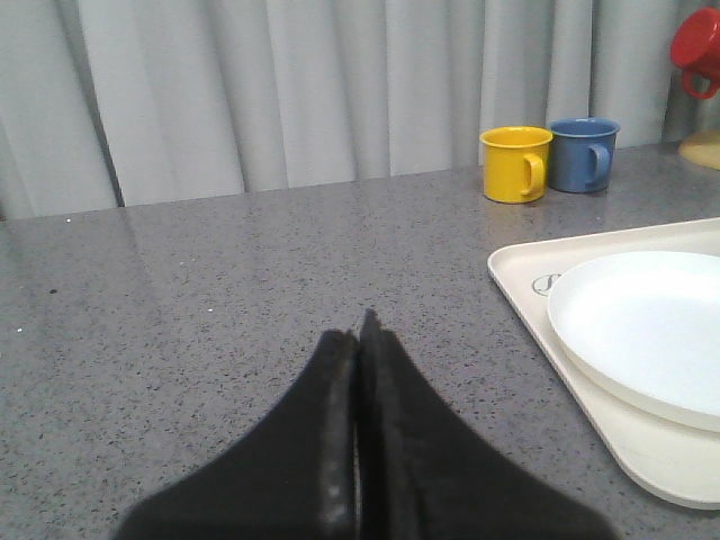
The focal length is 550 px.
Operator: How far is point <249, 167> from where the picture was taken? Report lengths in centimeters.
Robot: Roughly 71.9 centimeters.
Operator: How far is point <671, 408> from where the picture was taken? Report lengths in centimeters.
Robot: Roughly 30.3 centimeters.
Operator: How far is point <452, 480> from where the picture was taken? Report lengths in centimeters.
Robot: Roughly 6.7 centimeters.
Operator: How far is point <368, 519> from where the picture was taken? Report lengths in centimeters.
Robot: Roughly 8.8 centimeters.
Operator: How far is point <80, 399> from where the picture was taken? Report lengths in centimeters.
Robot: Roughly 37.6 centimeters.
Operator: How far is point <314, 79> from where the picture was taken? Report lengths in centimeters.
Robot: Roughly 66.7 centimeters.
